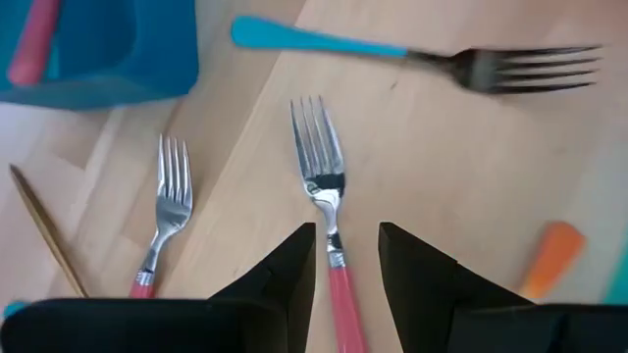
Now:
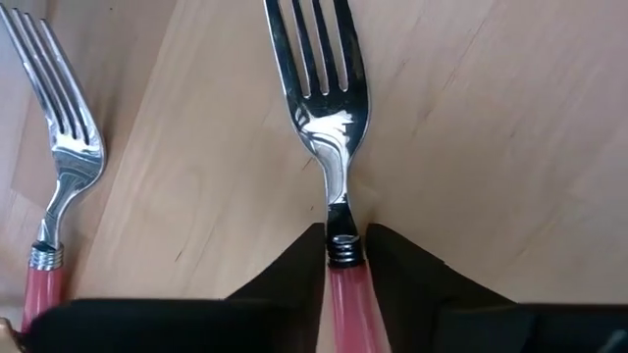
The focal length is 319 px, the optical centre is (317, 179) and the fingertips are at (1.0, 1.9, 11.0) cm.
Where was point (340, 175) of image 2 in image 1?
[333, 216]
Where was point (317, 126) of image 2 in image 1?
[322, 193]
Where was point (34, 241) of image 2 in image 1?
[139, 266]
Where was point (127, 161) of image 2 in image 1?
[204, 216]
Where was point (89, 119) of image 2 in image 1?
[188, 180]
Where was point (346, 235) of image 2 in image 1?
[336, 249]
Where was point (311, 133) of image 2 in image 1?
[316, 197]
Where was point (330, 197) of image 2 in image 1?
[328, 230]
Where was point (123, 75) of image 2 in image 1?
[210, 158]
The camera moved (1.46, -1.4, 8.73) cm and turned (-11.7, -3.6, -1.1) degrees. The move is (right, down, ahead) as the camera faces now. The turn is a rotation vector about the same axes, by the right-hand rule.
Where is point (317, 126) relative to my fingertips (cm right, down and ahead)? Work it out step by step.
Match in image 1: (322, 193)
Lens distortion: small
Without the rotation = (322, 193) rotated by (11.7, 3.6, 1.1) degrees = (343, 128)
Shift in x = 343 - 317 = 26 px
Pixels from centre = 343 - 317 = 26 px
Depth = (focal length × move right - pixels from centre × move ahead) / shift = (319 × 1.46 - 26 × 8.73) / 26 = (465.74 - 226.98) / 26 = 238.76 / 26 = 9.2 cm
Right of the camera = (x - centre x) × depth / focal length = (317 - 317) × 9.2 / 319 = 0.0 cm
Down from the camera = (y - centre y) × depth / focal length = (126 - 179) × 9.2 / 319 = -1.5 cm
From the fingertips = (right, down, depth) - fingertips = (0.0, -1.5, 9.2) - (1.0, 1.9, 11.0) = (-1.0, -3.4, -1.8) cm
Would the fingertips close on that exact spot? no
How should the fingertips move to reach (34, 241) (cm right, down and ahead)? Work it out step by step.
Match in image 1: (139, 266)
Lens distortion: small
Without the rotation = (139, 266) rotated by (11.7, 3.6, 1.1) degrees = (169, 194)
Shift in x = 169 - 34 = 135 px
Pixels from centre = 169 - 317 = -148 px
Depth = (focal length × move right - pixels from centre × move ahead) / shift = (319 × 1.46 - (-148) × 8.73) / 135 = (465.74 - (-1292.04)) / 135 = 1757.78 / 135 = 13.0 cm
Right of the camera ≈ -11.7 cm
Down from the camera ≈ 2.6 cm
From the fingertips = (right, down, depth) - fingertips = (-11.7, 2.6, 13.0) - (1.0, 1.9, 11.0) = (-12.7, 0.7, 2.0) cm
Would the fingertips close on that exact spot? no
